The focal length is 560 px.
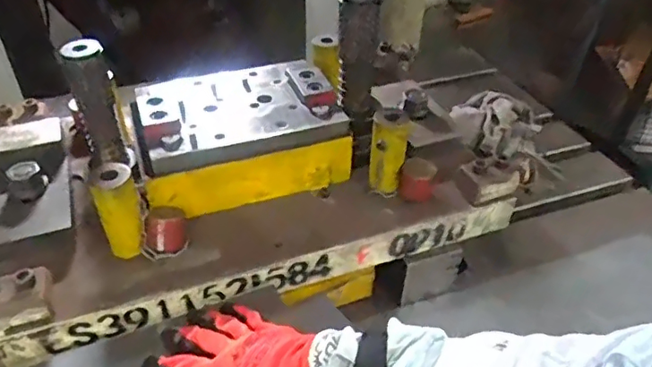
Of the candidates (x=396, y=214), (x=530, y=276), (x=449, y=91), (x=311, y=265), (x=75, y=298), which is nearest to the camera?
(x=75, y=298)

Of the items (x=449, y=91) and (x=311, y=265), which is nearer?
(x=311, y=265)

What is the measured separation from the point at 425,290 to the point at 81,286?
393 millimetres

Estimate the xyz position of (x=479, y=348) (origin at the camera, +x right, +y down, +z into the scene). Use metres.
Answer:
(0.106, 0.114, 0.384)

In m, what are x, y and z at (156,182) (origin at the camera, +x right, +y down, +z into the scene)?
(-0.182, -0.001, 0.595)

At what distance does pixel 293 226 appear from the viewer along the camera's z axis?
635mm

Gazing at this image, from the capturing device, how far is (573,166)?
3.037 feet

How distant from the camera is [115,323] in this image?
543mm

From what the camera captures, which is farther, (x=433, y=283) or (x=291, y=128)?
(x=433, y=283)

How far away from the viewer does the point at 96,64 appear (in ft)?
1.819

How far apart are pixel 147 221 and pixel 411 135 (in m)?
0.369

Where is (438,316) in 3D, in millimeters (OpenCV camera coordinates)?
(140, 166, 692)

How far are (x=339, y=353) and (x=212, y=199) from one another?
0.912ft

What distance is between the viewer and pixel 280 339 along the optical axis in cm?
46.0

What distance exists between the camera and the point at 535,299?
71.5 centimetres

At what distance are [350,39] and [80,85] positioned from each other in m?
0.302

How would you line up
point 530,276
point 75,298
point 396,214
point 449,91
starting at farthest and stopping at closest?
point 449,91
point 530,276
point 396,214
point 75,298

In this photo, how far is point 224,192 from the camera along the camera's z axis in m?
0.618

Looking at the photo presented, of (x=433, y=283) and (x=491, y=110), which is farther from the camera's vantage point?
(x=491, y=110)

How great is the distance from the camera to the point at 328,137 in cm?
64.7

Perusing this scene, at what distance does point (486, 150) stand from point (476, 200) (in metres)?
0.271

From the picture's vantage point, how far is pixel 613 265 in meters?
0.752

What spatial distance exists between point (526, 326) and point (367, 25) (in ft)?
1.377
